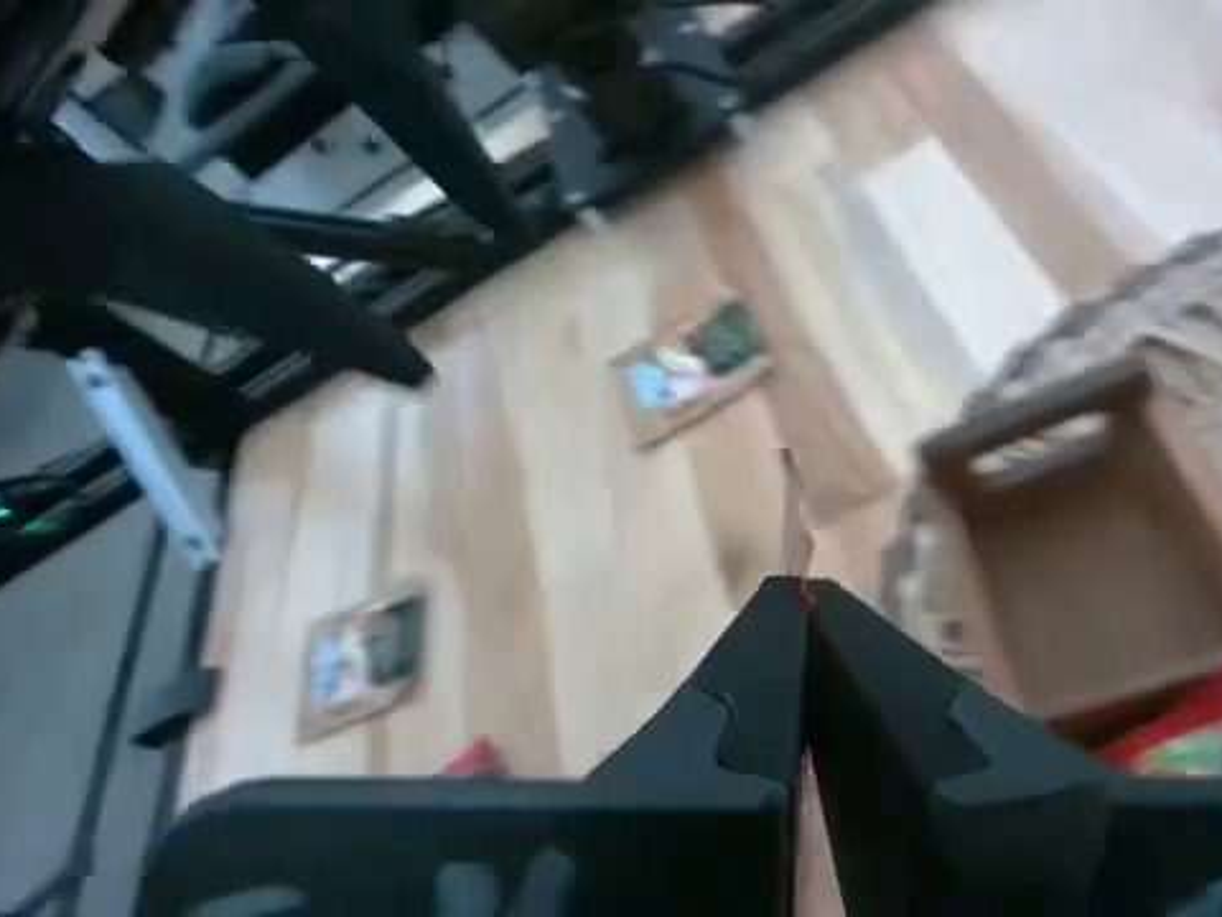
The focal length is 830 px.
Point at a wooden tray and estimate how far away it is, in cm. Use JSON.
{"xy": [1116, 599], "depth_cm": 25.8}
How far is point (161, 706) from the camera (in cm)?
45.6
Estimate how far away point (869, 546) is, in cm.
31.8
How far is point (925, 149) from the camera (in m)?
0.417
